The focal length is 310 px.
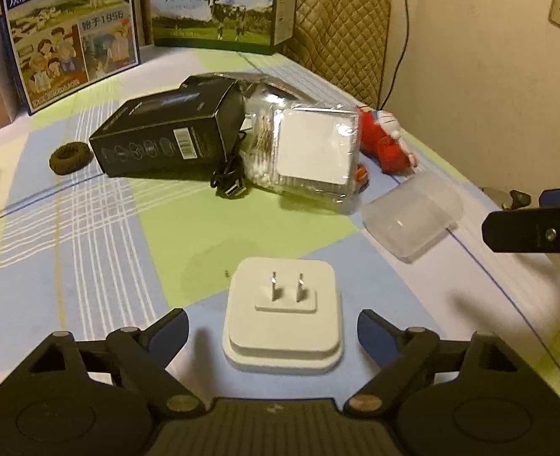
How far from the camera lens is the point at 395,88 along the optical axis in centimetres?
87.1

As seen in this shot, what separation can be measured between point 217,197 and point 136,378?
7.75 inches

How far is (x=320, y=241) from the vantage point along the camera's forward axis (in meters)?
0.227

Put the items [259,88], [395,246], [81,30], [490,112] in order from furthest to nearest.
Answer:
[490,112], [81,30], [259,88], [395,246]

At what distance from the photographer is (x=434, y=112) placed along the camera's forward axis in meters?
0.783

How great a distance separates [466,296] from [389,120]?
17.5cm

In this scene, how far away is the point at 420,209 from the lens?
244 mm

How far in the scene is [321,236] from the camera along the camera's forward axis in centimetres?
23.0

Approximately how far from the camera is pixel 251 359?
0.490 ft

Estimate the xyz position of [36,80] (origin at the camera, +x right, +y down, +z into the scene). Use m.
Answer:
(-0.377, -0.233, 0.335)

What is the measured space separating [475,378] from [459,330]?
143 mm

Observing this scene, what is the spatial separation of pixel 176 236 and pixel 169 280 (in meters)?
0.038

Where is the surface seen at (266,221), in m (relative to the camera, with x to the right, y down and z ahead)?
(-0.010, -0.005, 0.238)

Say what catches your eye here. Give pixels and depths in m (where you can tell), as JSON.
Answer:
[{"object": "black box", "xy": [169, 137], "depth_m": 0.230}, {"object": "brown hair tie", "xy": [70, 159]}, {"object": "clear cotton-swab case", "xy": [308, 156]}, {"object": "white plug adapter", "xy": [284, 315], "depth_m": 0.153}]

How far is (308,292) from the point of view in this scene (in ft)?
0.525

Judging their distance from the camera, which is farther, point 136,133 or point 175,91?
point 175,91

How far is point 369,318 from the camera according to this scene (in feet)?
0.422

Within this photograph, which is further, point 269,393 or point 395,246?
point 395,246
